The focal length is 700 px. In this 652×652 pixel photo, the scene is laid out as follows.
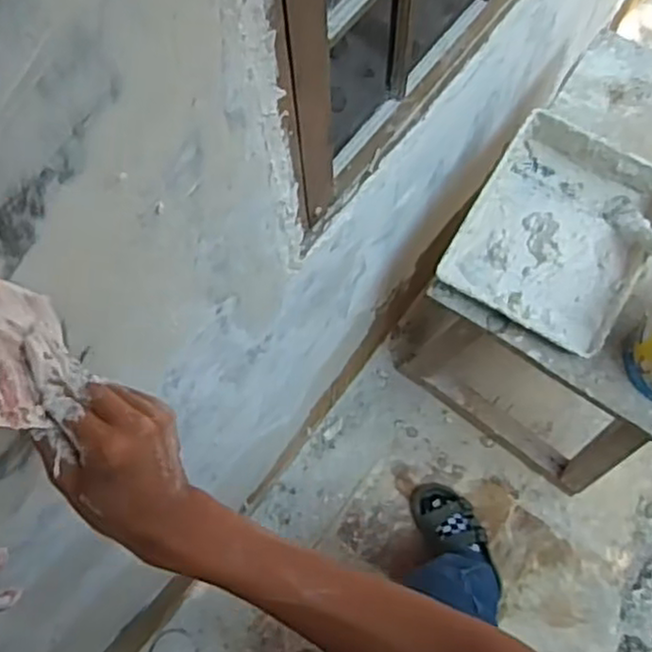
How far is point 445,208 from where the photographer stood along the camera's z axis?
142.7 cm

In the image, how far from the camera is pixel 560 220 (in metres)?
1.157

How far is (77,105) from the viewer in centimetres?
41.0

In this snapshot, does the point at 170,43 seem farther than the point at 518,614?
No

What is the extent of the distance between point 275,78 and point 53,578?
2.093 feet

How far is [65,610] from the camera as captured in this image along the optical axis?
0.927 m

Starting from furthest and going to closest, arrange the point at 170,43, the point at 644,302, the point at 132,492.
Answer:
the point at 644,302, the point at 170,43, the point at 132,492

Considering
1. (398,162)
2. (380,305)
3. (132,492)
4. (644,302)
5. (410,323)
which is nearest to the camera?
(132,492)

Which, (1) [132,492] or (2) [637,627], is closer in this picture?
(1) [132,492]

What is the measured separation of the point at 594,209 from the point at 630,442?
0.438m

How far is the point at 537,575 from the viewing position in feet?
4.884

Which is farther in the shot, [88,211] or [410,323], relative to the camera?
[410,323]

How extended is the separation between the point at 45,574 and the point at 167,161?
0.543 m

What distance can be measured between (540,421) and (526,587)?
1.183 ft

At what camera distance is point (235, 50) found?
516 mm

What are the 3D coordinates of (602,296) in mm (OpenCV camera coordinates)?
(444, -47, 1114)

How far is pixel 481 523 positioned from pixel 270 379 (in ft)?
2.313

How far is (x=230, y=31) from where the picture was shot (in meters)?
0.496

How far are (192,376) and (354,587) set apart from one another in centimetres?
42.6

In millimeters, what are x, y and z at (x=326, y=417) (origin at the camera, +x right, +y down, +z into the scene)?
(0, 210, 1609)

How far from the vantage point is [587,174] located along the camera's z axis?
3.982ft

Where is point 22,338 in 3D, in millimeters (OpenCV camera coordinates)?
(-184, 7, 422)

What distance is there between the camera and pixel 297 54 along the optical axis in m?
0.601
